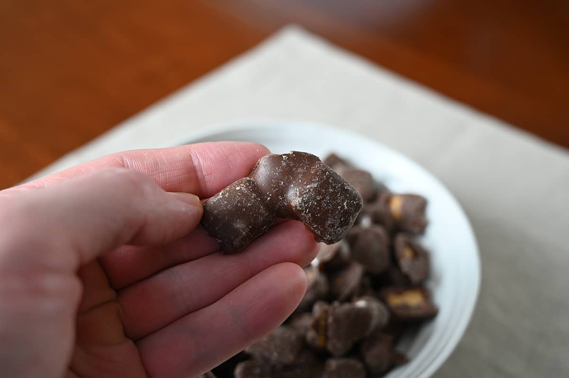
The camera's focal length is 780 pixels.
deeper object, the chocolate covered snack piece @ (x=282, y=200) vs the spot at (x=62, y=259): chocolate covered snack piece @ (x=282, y=200)
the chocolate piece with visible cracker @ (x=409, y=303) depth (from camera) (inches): 12.5
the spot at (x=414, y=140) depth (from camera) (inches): 16.7
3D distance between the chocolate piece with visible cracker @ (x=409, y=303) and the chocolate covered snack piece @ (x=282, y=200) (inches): 3.3
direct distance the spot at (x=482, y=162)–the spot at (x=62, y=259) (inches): 10.0
